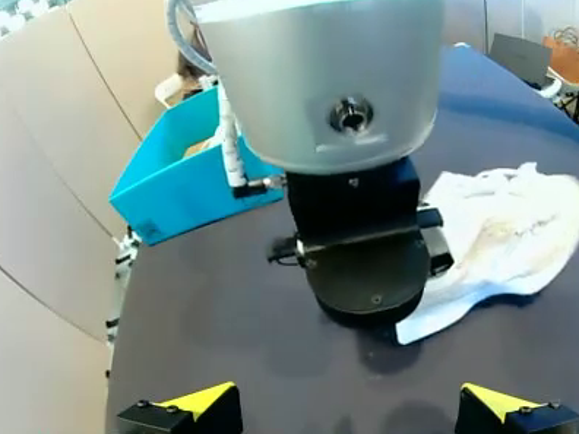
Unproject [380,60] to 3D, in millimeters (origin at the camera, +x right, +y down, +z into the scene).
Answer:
(25, -50, 85)

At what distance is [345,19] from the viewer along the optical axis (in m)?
0.07

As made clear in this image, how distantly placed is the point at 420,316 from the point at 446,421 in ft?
0.37

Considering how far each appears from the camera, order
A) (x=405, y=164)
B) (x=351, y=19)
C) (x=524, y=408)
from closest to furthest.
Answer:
(x=524, y=408), (x=351, y=19), (x=405, y=164)

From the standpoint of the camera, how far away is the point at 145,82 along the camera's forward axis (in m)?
2.17

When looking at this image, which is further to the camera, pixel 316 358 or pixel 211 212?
pixel 211 212

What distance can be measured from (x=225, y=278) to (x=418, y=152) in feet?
1.25

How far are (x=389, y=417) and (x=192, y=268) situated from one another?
382 mm

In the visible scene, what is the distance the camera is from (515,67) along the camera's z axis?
116.9cm

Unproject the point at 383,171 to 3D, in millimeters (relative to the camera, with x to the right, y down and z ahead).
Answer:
(46, -24, 148)

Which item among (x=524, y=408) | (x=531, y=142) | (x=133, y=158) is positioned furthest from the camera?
(x=133, y=158)

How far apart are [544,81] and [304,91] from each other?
5.636 feet

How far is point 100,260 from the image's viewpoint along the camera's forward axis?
1722 mm

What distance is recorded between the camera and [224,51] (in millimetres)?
93

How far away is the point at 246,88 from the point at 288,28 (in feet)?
0.10

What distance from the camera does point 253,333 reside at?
371 millimetres

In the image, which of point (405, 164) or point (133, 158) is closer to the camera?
point (405, 164)

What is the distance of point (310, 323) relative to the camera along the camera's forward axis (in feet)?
1.15

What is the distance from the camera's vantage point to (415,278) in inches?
5.80

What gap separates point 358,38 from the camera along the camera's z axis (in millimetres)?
78

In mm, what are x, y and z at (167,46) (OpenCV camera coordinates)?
(-1041, -1406, 2101)

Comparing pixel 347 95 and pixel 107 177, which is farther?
pixel 107 177

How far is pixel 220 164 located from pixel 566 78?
1903mm
